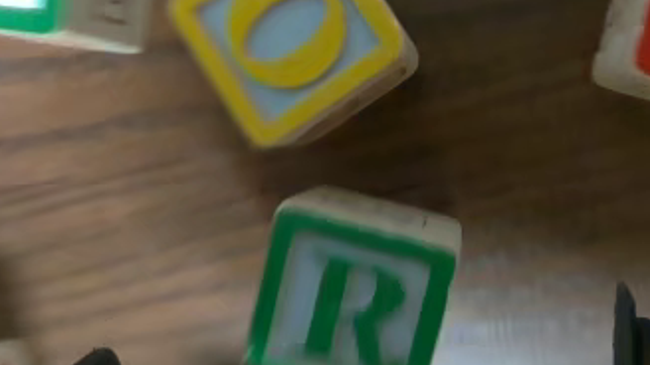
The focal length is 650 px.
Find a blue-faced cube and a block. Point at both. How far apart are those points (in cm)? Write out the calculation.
Blue-faced cube: at (365, 250), depth ~ 10.3 cm
Block: at (294, 38), depth ~ 10.5 cm
Gap in the image plane ~ 3.6 cm
Depth gap = 10.5 - 10.3 = 0.2 cm
Straight-line distance = sqrt(gap in the image plane**2 + depth gap**2) = sqrt(3.6**2 + 0.2**2) = 3.6 cm
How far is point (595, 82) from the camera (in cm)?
12.5
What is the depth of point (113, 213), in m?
0.144
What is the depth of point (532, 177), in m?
0.128
